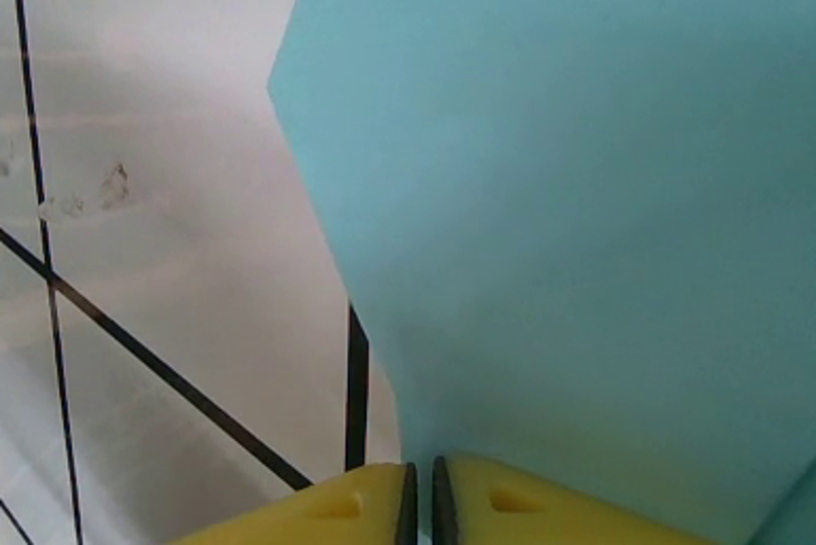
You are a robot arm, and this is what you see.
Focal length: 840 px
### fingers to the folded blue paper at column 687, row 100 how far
About 5.4 cm

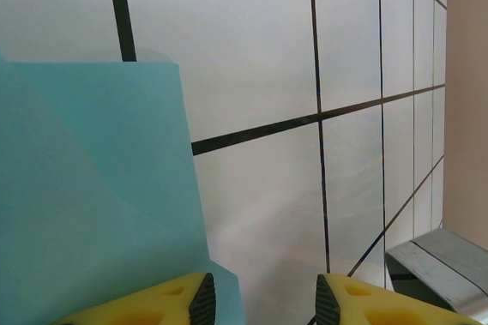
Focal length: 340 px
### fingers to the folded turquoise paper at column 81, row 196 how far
About 5.3 cm

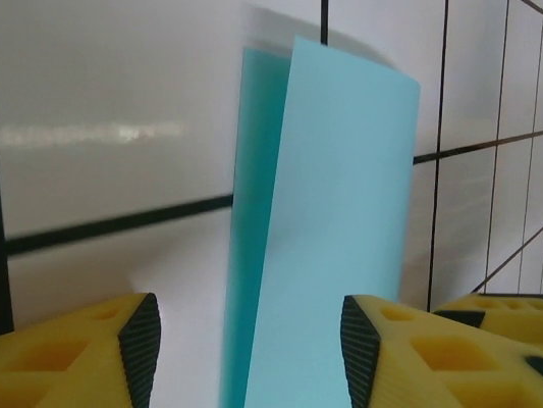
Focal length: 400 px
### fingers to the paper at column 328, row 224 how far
About 5.6 cm

